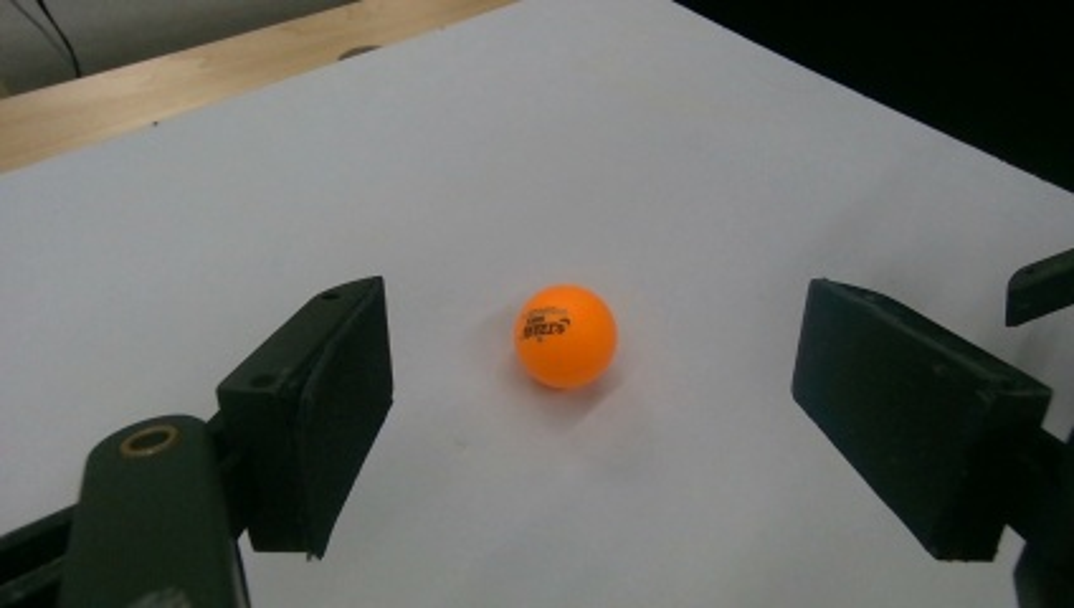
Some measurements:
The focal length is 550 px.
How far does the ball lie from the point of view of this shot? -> 198 millimetres
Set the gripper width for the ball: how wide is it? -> 38 millimetres
